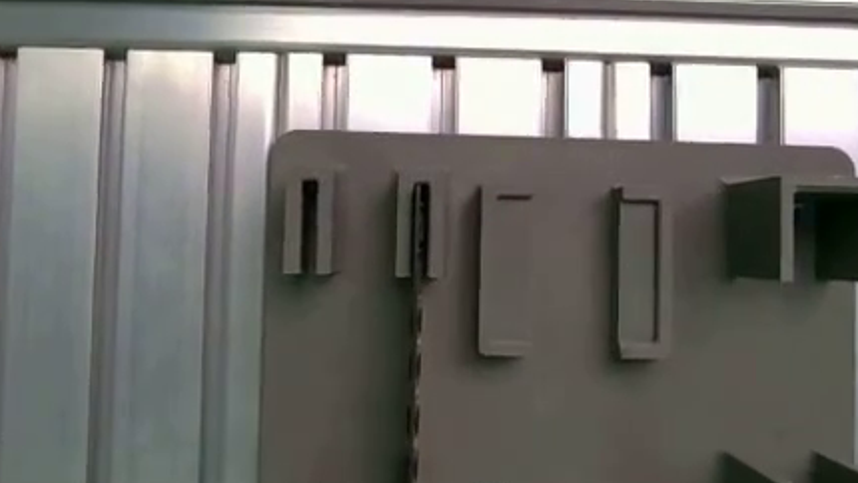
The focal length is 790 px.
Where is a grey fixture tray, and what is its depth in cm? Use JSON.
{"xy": [637, 322], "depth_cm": 26.7}
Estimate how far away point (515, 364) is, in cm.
27.5
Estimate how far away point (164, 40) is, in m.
0.285
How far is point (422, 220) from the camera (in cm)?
25.4
